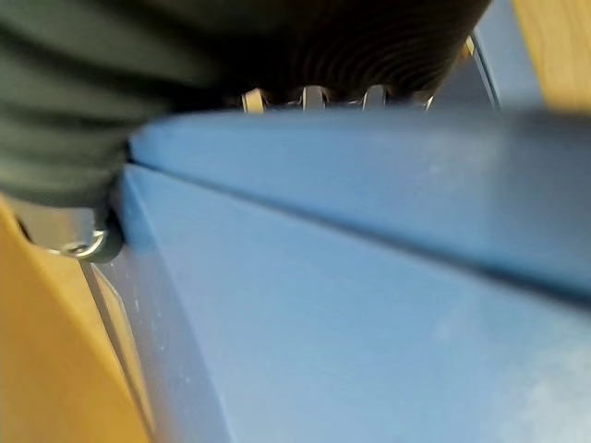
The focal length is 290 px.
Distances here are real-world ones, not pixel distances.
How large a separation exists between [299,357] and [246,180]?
4.8 centimetres

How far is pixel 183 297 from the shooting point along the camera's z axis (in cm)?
10.4

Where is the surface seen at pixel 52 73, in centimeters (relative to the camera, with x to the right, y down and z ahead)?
(-4.9, -3.5, 6.2)

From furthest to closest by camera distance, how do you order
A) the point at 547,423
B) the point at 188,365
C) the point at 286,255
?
the point at 188,365
the point at 286,255
the point at 547,423

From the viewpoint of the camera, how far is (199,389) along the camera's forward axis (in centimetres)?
11.5

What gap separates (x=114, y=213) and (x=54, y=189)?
0.085 feet

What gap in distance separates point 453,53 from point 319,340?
3.20 inches

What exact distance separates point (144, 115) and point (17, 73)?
0.026m

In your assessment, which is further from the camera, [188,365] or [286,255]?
[188,365]

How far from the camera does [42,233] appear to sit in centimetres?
10.7

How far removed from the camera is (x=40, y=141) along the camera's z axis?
0.080 m

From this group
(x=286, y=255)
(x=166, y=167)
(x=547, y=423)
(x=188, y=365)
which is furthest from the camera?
(x=188, y=365)

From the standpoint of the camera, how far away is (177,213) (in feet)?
0.307

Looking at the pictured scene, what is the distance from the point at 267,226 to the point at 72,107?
0.191 ft

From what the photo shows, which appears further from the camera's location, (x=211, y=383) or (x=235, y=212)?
(x=211, y=383)

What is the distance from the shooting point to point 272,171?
60mm

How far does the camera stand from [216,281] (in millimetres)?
92

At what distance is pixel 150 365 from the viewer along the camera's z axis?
5.53 inches

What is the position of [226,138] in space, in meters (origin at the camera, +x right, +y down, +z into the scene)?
(-0.012, -0.022, 0.065)

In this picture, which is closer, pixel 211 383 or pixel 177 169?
pixel 177 169

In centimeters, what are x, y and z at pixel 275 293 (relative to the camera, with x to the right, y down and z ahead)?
(-0.1, 1.5, 7.4)

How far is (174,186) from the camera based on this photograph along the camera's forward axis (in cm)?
8.8

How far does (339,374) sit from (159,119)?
8.1 centimetres
